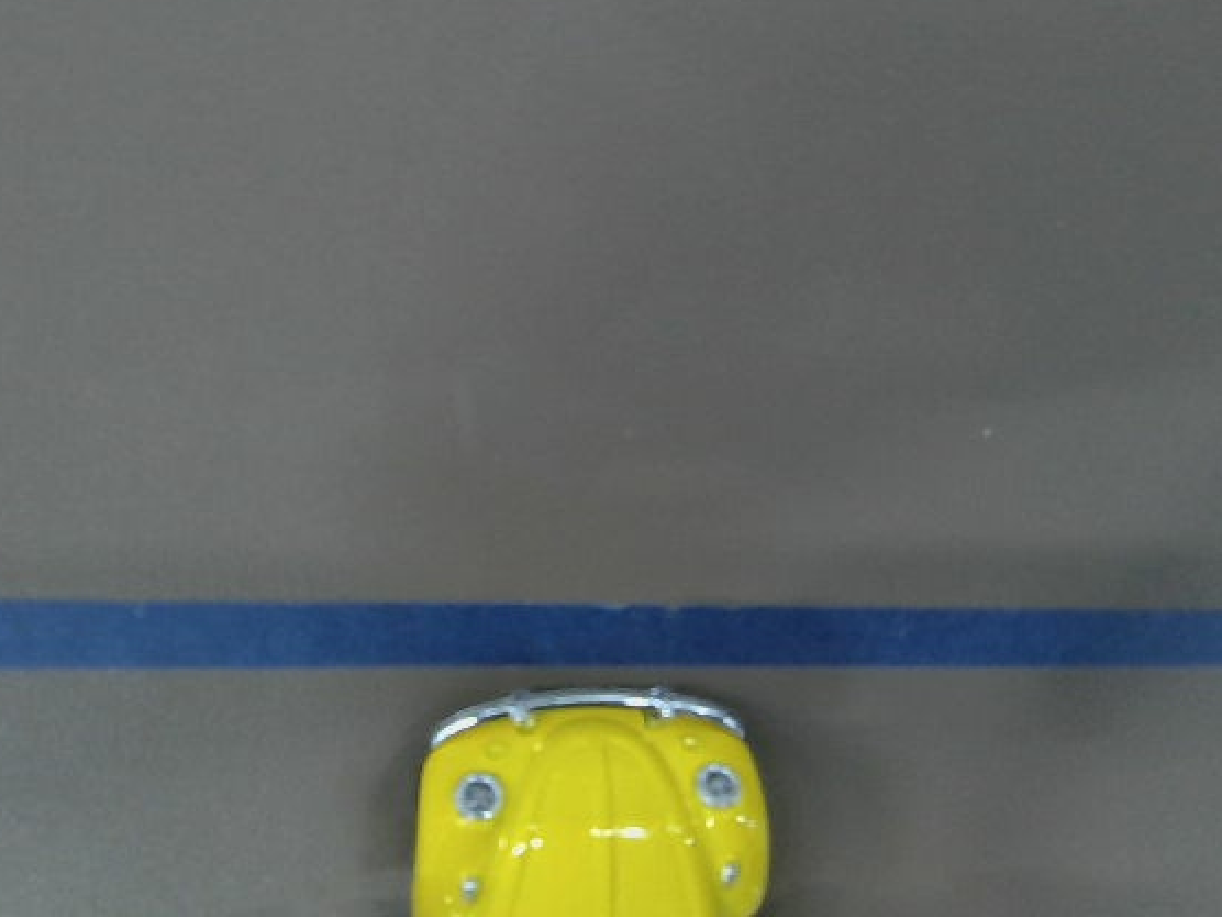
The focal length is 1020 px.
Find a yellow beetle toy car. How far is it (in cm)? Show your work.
Position in the image: (568, 801)
Opposite edges: (420, 802), (763, 802)
Span in pixels = 763 - 420 = 343 px
Actual span ≈ 4.7 cm
Distance = focal length * actual span / span in pixels = 1020 * 4.7 / 343 = 14.0 cm
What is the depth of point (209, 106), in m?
0.120
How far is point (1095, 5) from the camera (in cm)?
13.3
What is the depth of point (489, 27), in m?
0.122
